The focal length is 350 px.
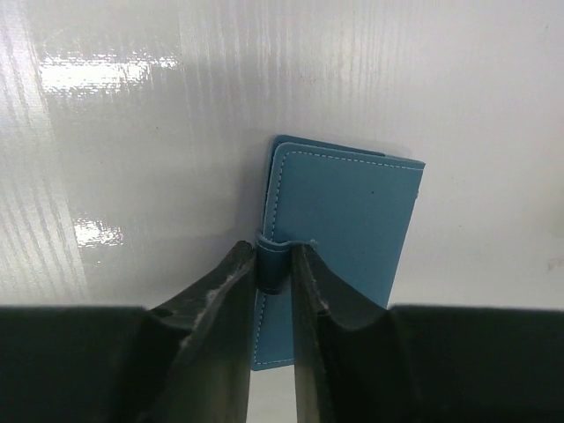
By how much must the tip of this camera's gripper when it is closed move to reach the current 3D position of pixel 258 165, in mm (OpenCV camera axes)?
(-8, -38, 7)

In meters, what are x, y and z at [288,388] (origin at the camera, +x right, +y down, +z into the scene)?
(0.004, 0.105, 0.201)

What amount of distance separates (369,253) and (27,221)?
14.2 centimetres

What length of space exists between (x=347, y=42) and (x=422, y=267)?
139 millimetres

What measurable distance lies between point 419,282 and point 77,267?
0.188 meters

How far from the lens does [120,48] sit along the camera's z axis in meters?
0.125

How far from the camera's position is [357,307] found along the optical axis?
0.257ft

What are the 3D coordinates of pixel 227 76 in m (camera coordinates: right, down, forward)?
(-0.022, -0.054, 0.141)

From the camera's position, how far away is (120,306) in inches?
5.80

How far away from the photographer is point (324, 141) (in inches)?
6.52

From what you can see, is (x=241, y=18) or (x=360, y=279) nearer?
(x=241, y=18)

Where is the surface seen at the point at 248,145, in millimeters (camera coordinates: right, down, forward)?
(-15, -28, 152)

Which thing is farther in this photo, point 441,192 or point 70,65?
point 441,192

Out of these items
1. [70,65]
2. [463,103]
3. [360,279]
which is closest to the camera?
[70,65]

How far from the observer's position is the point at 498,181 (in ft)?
0.717

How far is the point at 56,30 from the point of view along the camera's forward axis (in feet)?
0.382

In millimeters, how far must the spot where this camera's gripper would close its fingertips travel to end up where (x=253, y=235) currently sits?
20

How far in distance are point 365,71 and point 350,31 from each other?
19 millimetres

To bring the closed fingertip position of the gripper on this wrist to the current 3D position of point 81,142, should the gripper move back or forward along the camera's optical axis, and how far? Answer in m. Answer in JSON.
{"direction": "back", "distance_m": 0.021}

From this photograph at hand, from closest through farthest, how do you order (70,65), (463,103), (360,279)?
(70,65)
(360,279)
(463,103)

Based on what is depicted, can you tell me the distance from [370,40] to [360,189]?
0.072 metres

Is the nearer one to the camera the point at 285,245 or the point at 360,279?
the point at 285,245

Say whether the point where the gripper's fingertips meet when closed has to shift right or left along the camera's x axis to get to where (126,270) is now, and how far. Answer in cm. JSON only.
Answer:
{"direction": "left", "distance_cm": 6.4}

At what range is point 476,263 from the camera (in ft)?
0.765

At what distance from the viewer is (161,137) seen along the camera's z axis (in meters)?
0.138

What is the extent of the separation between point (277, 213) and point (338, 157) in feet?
0.112

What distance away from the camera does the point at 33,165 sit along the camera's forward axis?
12.5 centimetres
